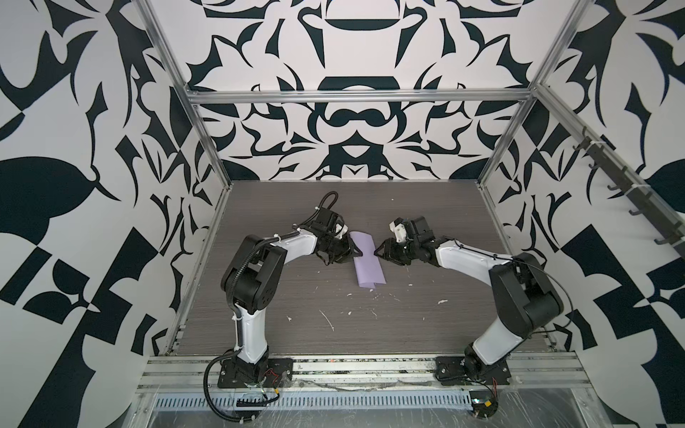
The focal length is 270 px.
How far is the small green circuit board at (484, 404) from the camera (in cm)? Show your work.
Actual size ≈ 6.8 cm
Endpoints: (471, 404), (498, 404)
Size in pixels = 498 - 471 = 27 px
Depth = focal length × actual size / size in pixels = 270 × 6.8 / 27 = 68.0 cm
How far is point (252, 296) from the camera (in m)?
0.505
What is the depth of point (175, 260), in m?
0.915
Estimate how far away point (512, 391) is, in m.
0.721
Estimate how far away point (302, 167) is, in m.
1.235
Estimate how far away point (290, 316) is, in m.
0.858
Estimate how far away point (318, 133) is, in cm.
110.4
